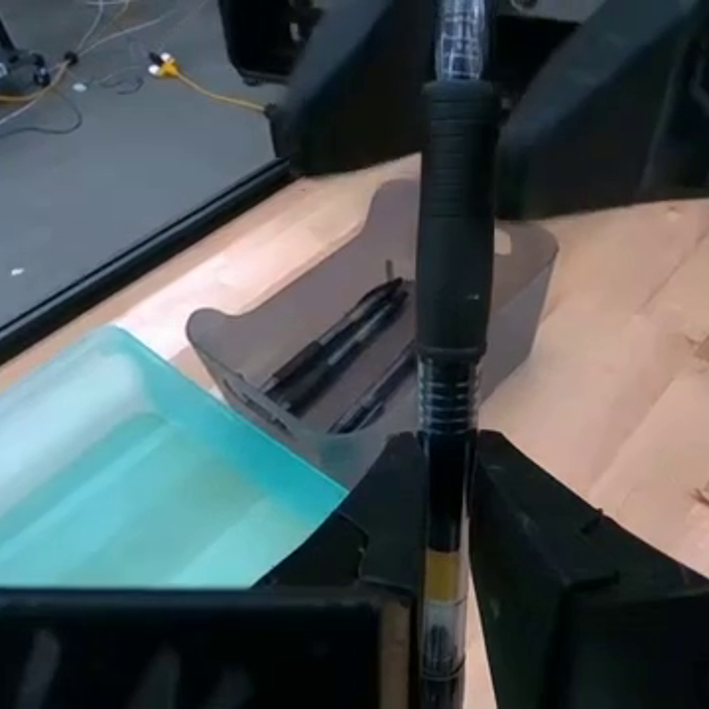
Pushing the black rubber grip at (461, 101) to the teal bin at (103, 483) moves it, in depth from the camera, farther
Left/right direction to push the teal bin at (103, 483) to the black rubber grip: right.
From the black pen at (375, 298), the spot where the teal bin at (103, 483) is lies, in the camera's frame, 16.5 centimetres left, 12.1 centimetres down and 8.6 centimetres back.
Vertical direction in the photo, the black rubber grip to the teal bin at (103, 483): down.
